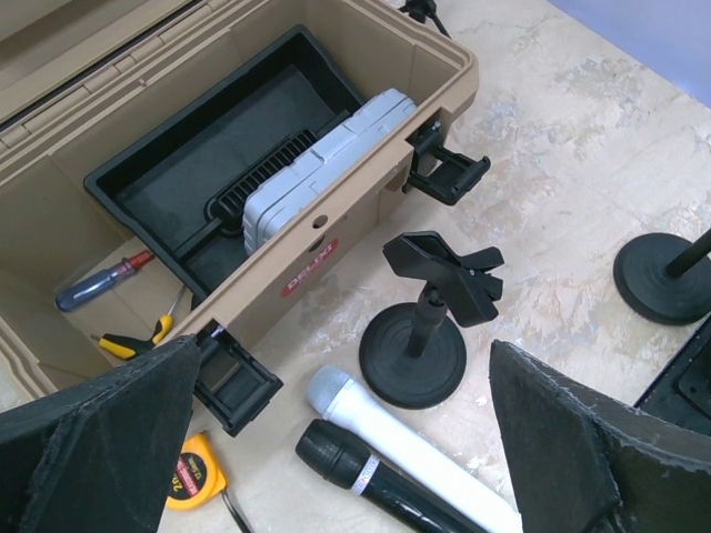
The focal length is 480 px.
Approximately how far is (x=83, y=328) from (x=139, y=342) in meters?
0.065

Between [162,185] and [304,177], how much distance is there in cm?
17.8

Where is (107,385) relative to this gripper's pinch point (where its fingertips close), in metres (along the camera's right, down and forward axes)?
(-0.049, -0.001, -0.048)

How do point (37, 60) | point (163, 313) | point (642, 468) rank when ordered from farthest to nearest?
point (163, 313), point (37, 60), point (642, 468)

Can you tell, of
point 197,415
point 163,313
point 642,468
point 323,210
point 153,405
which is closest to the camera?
point 642,468

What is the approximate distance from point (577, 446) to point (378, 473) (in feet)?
1.182

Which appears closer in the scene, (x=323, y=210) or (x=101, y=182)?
(x=323, y=210)

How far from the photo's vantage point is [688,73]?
646 millimetres

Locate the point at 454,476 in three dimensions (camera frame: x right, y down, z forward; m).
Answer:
(0.088, 0.187, 0.417)

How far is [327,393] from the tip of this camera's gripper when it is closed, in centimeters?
30.0

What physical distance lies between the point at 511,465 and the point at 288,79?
0.516m

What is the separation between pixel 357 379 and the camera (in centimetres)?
48.4

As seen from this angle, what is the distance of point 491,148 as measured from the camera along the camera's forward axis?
0.603 meters

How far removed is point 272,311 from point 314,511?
0.187 meters

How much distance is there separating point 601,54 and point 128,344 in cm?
72.0

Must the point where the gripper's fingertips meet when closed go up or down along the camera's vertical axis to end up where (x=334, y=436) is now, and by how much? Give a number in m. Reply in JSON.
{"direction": "down", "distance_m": 0.126}

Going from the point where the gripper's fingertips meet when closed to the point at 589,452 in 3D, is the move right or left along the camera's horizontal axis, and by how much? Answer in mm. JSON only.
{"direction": "right", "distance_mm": 44}

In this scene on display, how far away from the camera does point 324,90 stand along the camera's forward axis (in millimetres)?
548

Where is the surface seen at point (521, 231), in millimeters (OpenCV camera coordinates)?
(195, -41, 552)

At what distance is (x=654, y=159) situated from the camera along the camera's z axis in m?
0.595

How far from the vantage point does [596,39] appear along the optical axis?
684 millimetres

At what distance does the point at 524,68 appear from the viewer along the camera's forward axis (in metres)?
0.661

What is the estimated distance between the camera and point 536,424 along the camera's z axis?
10.5cm

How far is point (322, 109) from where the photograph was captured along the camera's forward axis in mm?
559

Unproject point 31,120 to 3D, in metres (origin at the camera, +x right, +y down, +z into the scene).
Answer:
(-0.266, -0.120, 0.397)

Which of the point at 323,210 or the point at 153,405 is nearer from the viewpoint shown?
the point at 153,405

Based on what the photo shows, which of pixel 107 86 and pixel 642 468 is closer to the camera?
pixel 642 468
